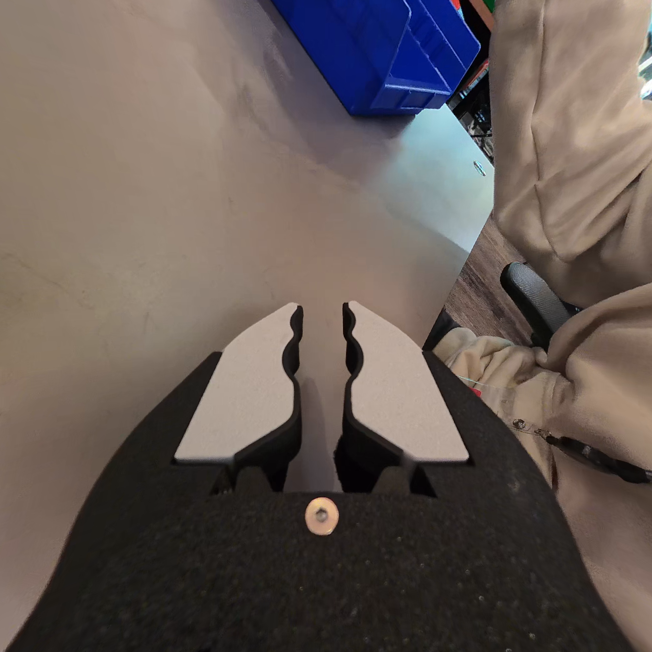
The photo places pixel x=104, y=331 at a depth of 13.5 centimetres.
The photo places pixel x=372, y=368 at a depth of 8.7 centimetres.
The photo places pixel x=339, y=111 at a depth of 32.4 centimetres.
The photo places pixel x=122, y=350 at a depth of 13.6 centimetres.
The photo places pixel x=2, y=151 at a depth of 13.8 centimetres.
